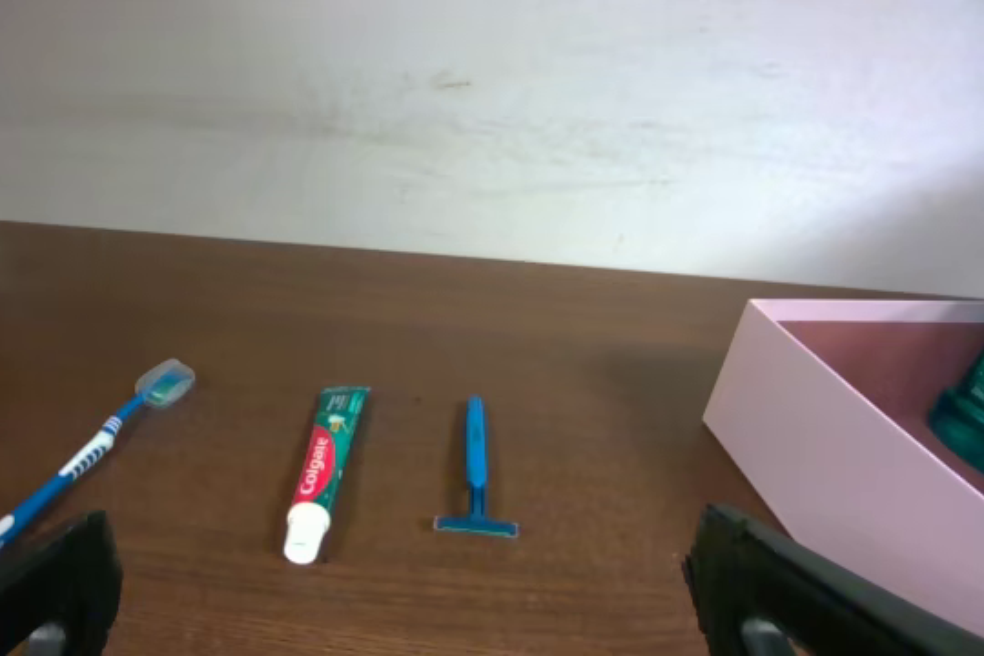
With sorted(objs, key=lambda o: o.x), would the toothpaste tube at 341,399 appear after or before a detection at the image's centre column?
Before

Nudging the toothbrush at 166,381 so it sits nearer the image's vertical centre line means moving it which way, right or left?
Right

If something is placed just left of the toothpaste tube at 341,399 in the picture, is it on the side of the toothpaste tube at 341,399 that faces the toothbrush at 166,381?
Yes

To set a cup down as far from the cap at 308,520 as possible, which side of the image should it go on, right or left?
Right

Say someone nudges the cap at 308,520 straight away from the middle of the picture. Would it slide right or left?
Left

